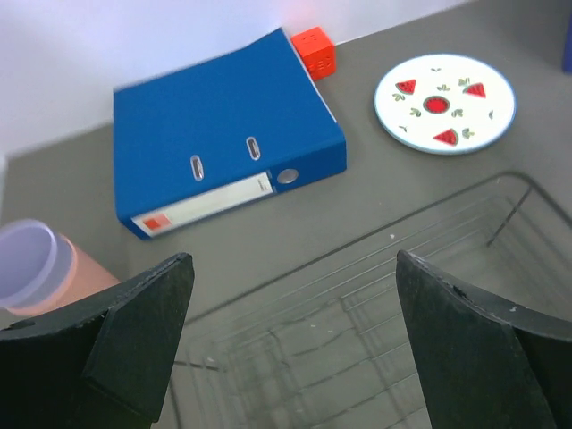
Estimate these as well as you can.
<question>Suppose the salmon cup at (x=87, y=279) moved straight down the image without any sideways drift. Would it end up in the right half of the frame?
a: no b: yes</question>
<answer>a</answer>
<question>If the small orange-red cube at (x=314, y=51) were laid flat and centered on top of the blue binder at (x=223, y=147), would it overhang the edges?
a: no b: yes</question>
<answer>a</answer>
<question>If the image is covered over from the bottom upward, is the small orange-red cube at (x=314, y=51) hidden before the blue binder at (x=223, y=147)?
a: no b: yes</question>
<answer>a</answer>
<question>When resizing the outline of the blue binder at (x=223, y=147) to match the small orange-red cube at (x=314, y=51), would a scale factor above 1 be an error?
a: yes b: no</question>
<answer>a</answer>
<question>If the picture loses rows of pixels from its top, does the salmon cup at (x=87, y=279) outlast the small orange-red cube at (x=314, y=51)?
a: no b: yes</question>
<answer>b</answer>
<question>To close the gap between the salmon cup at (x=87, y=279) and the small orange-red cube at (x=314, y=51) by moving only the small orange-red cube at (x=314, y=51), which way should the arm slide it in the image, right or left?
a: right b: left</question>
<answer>b</answer>
